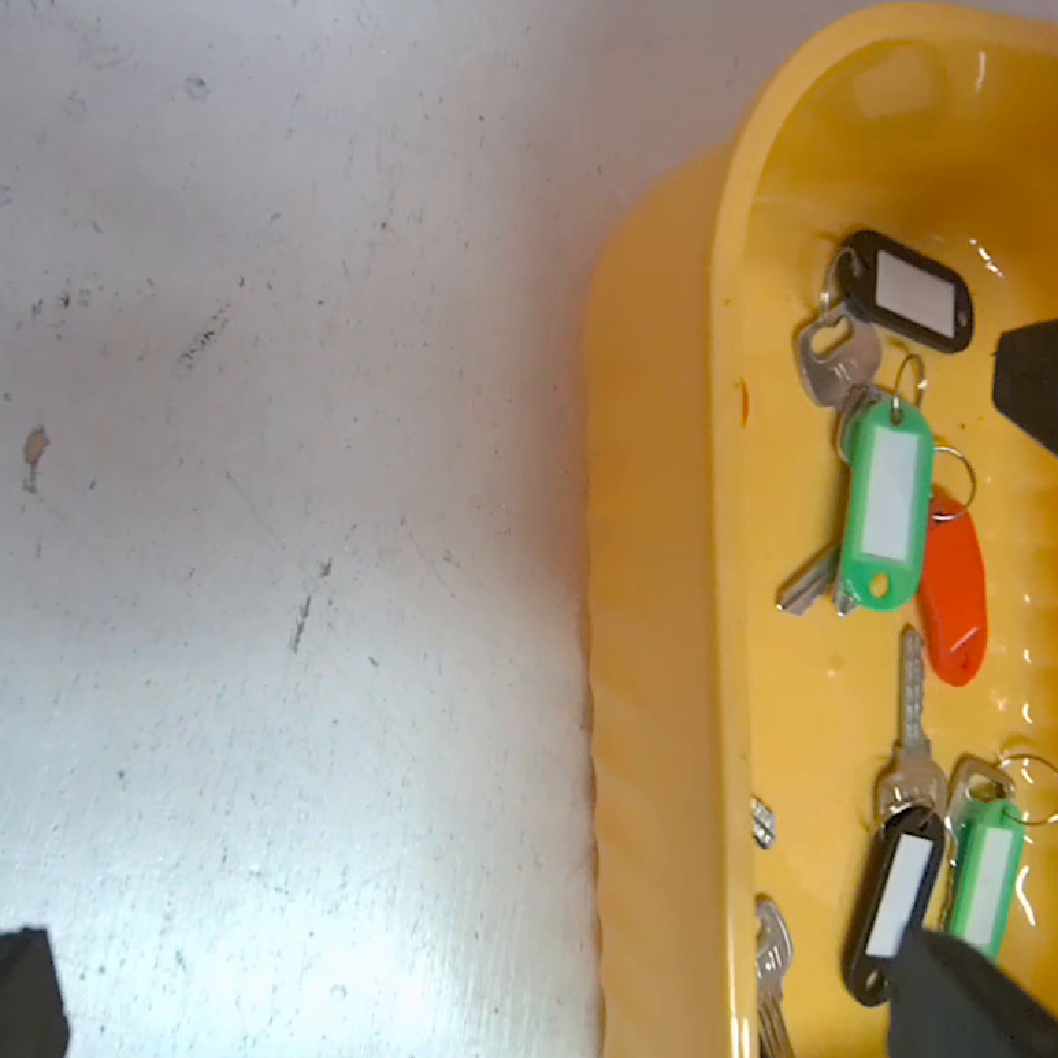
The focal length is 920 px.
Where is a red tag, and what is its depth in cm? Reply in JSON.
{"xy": [950, 589], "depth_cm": 24.2}
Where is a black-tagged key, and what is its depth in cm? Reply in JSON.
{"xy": [905, 862], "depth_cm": 23.1}
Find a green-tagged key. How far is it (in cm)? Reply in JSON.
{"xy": [887, 440], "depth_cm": 22.5}
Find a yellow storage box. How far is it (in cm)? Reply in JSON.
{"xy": [1051, 155], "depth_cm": 20.8}
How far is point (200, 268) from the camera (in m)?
0.172
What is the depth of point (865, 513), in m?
0.224
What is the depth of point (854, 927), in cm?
23.2
